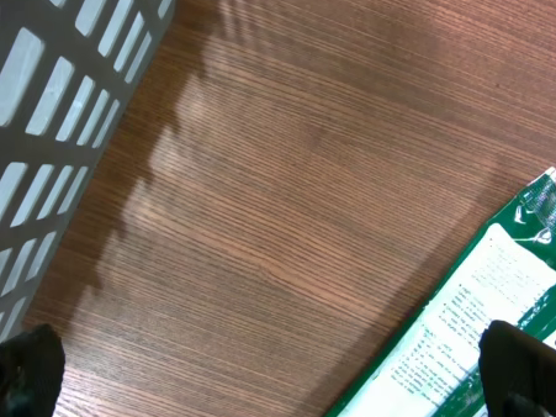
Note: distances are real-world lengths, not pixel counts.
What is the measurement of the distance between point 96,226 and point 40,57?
0.501 feet

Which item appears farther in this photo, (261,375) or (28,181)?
(261,375)

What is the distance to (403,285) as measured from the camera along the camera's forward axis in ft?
0.843

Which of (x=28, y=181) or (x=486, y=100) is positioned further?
(x=486, y=100)

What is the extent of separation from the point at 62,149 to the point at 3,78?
0.062 m

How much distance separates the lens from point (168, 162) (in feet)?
0.814

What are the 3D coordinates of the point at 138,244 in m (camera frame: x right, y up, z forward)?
(-0.087, -0.023, 0.248)

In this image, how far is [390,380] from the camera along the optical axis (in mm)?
248

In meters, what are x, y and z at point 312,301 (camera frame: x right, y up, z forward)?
(0.022, -0.059, 0.254)

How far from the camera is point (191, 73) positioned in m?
0.248

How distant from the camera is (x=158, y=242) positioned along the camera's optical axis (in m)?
0.249

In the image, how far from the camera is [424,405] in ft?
0.812

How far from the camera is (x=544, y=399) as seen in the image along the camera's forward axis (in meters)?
0.070

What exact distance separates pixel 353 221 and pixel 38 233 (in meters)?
0.174

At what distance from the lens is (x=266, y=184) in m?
0.251

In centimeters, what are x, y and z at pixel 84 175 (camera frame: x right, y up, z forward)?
(-10.1, 1.7, 20.6)

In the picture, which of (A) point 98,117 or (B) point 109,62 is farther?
(A) point 98,117

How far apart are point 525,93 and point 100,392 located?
33.2 cm

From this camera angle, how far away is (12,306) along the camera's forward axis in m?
0.198

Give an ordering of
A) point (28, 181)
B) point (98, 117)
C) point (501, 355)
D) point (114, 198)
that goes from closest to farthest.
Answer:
point (501, 355), point (28, 181), point (98, 117), point (114, 198)

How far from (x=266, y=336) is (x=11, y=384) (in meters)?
0.187

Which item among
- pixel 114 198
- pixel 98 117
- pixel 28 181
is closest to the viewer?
pixel 28 181

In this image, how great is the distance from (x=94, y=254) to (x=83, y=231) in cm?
1.6
